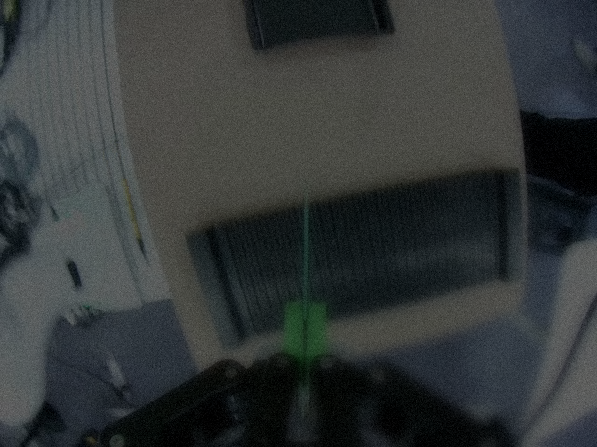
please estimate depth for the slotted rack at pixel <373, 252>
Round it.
46 cm.
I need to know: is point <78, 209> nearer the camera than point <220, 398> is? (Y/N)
N.
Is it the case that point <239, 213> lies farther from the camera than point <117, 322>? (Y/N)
N.
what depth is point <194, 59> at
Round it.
I'd estimate 40 cm.
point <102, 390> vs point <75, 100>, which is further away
Point <102, 390>.
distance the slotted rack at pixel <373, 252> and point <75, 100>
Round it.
approx 62 cm
